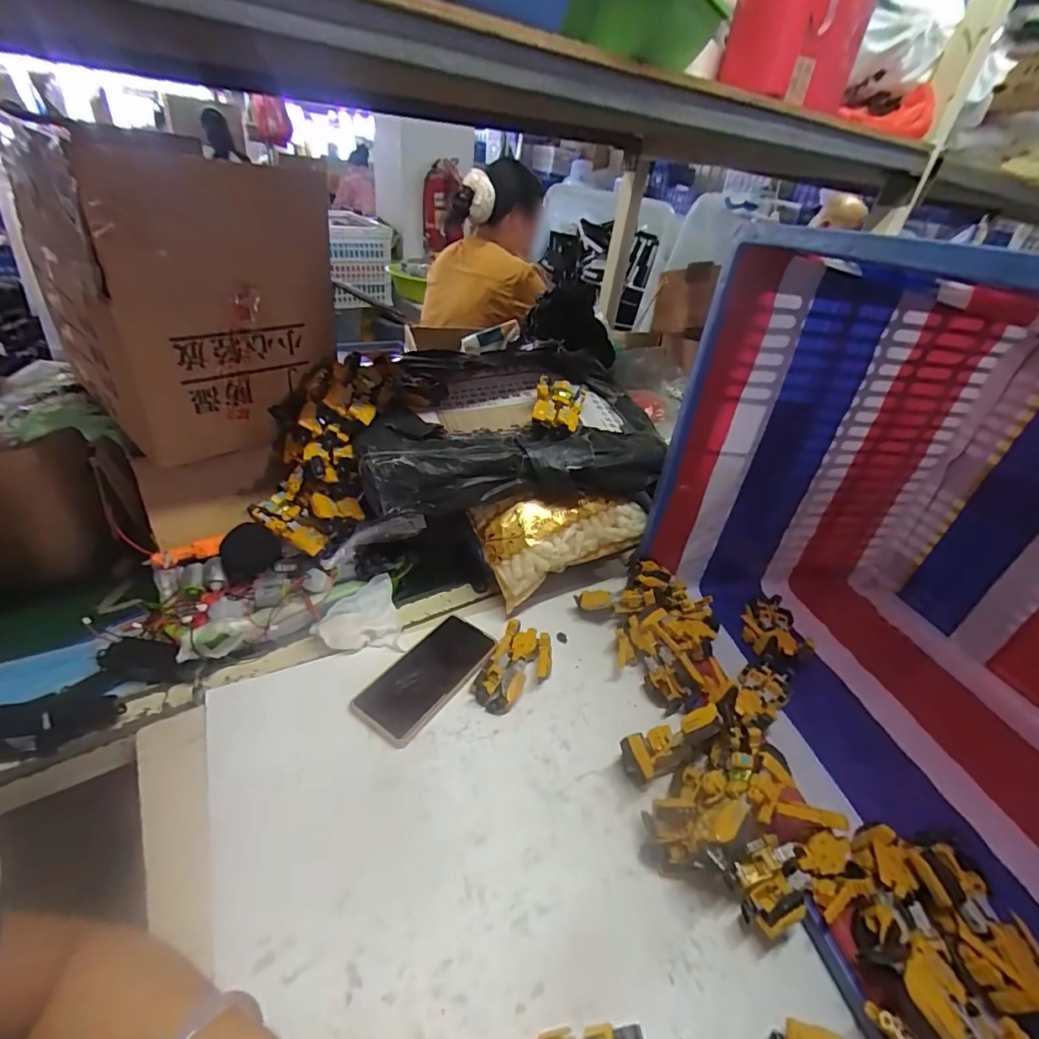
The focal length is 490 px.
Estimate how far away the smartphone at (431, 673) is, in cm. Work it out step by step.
Edge pixels: (473, 625), (373, 729)
True span across the line of sight ≈ 16.2 cm
Span in the image = √((473 - 373)² + (729 - 625)²) = 144 px
Distance from the camera = focal length · true span / span in the image = 490 · 16.2 / 144 = 55.1 cm
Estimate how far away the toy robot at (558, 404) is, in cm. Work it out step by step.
Edge pixels: (535, 400), (582, 409)
True span across the line of sight ≈ 6.0 cm
Span in the image = √((582 - 535)² + (409 - 400)²) = 48 px
Distance from the camera = focal length · true span / span in the image = 490 · 6.0 / 48 = 61.2 cm
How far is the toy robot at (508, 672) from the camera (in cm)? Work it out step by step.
Edge pixels: (537, 631), (489, 712)
True span across the line of sight ≈ 10.9 cm
Span in the image = √((537 - 489)² + (712 - 631)²) = 94 px
Distance from the camera = focal length · true span / span in the image = 490 · 10.9 / 94 = 56.8 cm
